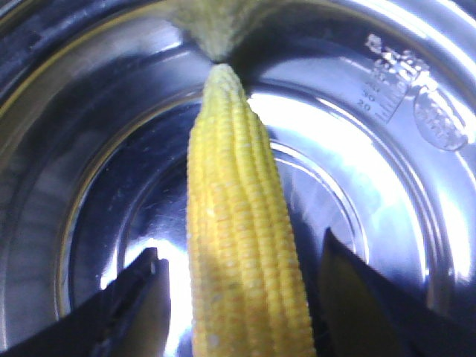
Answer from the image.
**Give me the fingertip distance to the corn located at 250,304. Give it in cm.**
Around 1.6 cm, I'd say.

